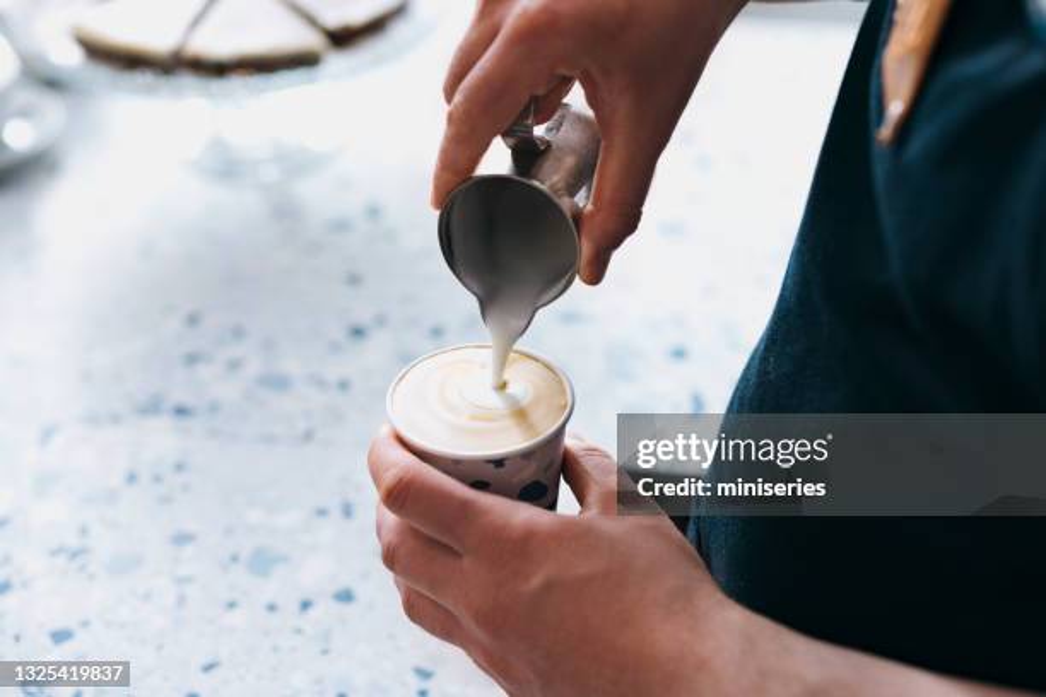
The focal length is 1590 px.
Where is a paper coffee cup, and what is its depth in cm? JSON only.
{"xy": [498, 463], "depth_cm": 65.6}
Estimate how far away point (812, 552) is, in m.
0.626
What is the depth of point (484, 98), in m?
0.649
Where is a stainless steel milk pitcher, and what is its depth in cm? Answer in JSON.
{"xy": [523, 214], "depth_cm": 66.7}
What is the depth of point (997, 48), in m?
0.504
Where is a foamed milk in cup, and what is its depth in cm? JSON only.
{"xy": [486, 419], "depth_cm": 67.4}
